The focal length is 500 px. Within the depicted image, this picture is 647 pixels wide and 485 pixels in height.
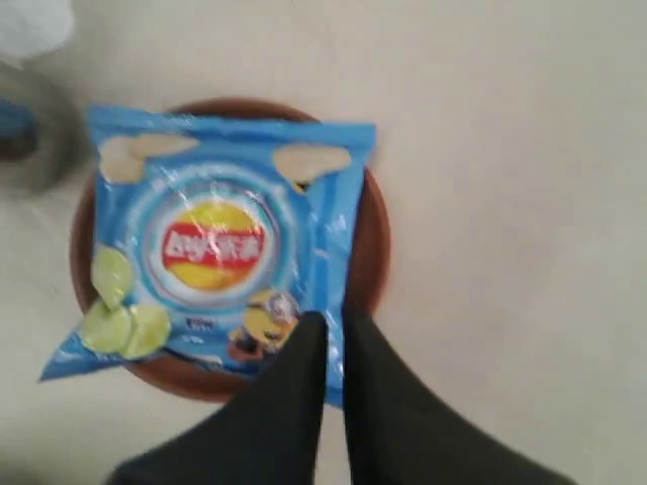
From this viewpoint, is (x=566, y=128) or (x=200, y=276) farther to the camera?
(x=566, y=128)

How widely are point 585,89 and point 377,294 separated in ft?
0.54

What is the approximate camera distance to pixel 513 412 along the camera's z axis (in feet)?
0.85

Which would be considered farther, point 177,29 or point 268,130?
point 177,29

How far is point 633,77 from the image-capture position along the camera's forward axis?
0.927 ft

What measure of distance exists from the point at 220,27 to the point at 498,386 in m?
0.24

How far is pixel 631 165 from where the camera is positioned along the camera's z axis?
0.28 metres

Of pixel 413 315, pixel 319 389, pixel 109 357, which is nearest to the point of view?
pixel 319 389

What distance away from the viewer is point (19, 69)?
254mm

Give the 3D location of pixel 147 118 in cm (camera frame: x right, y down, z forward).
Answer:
(-7.7, -4.5, 22.0)

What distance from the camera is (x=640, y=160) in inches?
10.92

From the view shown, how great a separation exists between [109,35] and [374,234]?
0.577 feet

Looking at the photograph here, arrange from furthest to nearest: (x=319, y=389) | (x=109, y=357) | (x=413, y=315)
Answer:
(x=413, y=315) > (x=109, y=357) > (x=319, y=389)

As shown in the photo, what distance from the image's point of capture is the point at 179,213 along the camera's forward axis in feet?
0.69

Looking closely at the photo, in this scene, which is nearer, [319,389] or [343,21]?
[319,389]

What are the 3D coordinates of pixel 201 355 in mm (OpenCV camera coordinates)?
(-51, 57, 210)

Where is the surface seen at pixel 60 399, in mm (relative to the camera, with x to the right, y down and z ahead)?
(-129, 88, 248)

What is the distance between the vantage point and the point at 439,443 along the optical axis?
65 millimetres

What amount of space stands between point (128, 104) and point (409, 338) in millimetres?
192

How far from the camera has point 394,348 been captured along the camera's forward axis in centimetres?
25.7

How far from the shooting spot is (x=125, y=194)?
0.21m

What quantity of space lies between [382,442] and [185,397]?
19.0cm
